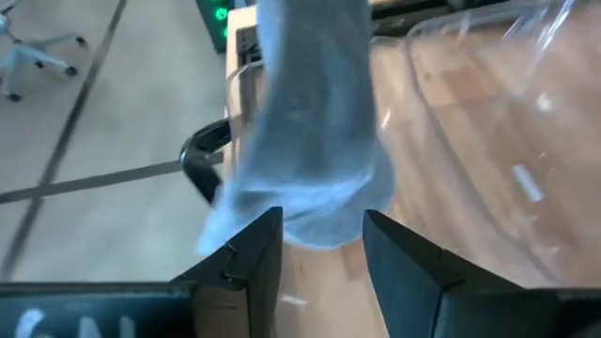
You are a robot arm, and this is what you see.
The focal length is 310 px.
Question: Give the depth of the point at (464, 283) relative to the camera.
Answer: 2 inches

Question: Depth check: is the point at (385, 241) in front of the point at (561, 282) from the camera's point of view? (yes/no)
Answer: yes

Question: How far off is the point at (464, 283) from the point at (215, 23)?
Answer: 79 inches

Question: Guess how far the point at (436, 192) is from the lens.
Answer: 12 inches

Question: Distance from the point at (385, 241) to the point at (156, 207)?
Answer: 59 inches

Question: Measured from the camera, is the point at (377, 220) farther than the point at (156, 207)? (yes/no)
Answer: no

Question: What's the camera's distance to the point at (215, 23)?
Answer: 69 inches

Question: How far is the point at (436, 192) located from the point at (561, 282)?
Answer: 5 inches

